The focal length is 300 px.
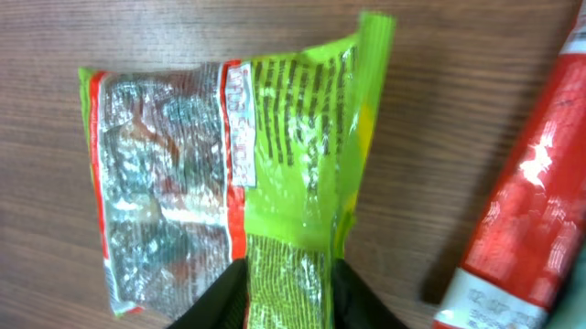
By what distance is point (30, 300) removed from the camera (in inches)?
8.65

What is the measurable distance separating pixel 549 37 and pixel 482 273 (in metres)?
0.088

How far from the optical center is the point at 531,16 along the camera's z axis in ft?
0.336

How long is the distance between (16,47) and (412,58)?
0.223 meters

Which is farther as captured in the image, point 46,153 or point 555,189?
point 46,153

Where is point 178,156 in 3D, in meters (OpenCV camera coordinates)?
(-0.049, -0.003, 0.130)

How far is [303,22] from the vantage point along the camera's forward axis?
12.5 centimetres

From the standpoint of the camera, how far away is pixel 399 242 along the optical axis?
0.131 meters

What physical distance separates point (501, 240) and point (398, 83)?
7.1 cm

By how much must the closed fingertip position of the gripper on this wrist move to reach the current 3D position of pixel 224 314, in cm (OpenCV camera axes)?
(-1.4, -0.1, -2.9)

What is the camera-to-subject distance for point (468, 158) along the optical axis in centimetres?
11.7

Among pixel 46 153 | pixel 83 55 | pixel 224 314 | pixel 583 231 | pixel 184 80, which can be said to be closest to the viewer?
pixel 224 314

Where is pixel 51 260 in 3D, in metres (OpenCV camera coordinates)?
(-0.165, 0.067, 0.204)

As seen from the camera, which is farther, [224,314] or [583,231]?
[583,231]

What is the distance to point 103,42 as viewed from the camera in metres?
0.157

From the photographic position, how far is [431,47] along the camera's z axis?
113 millimetres

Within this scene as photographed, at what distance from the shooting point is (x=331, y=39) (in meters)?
0.123

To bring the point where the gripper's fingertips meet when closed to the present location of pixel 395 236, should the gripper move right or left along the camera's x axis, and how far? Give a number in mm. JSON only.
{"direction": "right", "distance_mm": 47}

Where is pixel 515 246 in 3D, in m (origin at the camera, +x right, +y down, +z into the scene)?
(0.082, 0.030, 0.106)

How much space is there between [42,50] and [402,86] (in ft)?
0.654

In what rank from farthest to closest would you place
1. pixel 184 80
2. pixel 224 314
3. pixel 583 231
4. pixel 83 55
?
pixel 83 55 → pixel 184 80 → pixel 583 231 → pixel 224 314

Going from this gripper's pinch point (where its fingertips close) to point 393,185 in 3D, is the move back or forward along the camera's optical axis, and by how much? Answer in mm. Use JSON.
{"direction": "forward", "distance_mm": 32}

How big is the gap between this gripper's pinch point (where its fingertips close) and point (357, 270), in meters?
0.057

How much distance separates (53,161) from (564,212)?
258mm

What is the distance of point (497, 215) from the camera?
0.109m

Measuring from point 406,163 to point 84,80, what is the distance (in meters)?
0.172

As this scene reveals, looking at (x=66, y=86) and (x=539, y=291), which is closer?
(x=539, y=291)
